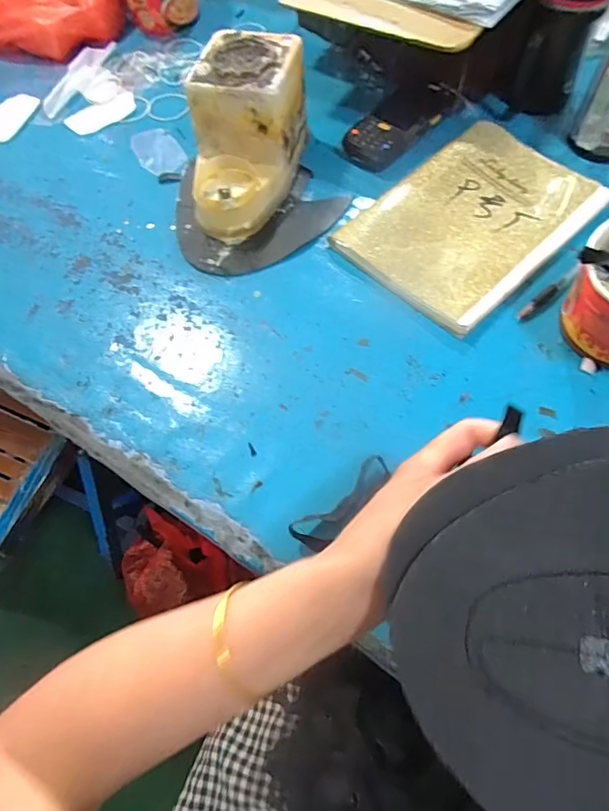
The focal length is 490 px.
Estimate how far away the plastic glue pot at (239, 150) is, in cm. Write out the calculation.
Opposite edges: (233, 30), (241, 243)
Physical size ≈ 23.3 cm
Apparent size = √((241 - 233)² + (243 - 30)²) = 213 px
Depth = focal length × physical size / apparent size = 490 × 23.3 / 213 = 53.6 cm
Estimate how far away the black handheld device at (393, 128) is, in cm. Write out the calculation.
Opposite edges: (352, 163), (442, 86)
Physical size ≈ 14.5 cm
Apparent size = √((442 - 352)² + (163 - 86)²) = 118 px
Depth = focal length × physical size / apparent size = 490 × 14.5 / 118 = 60.2 cm
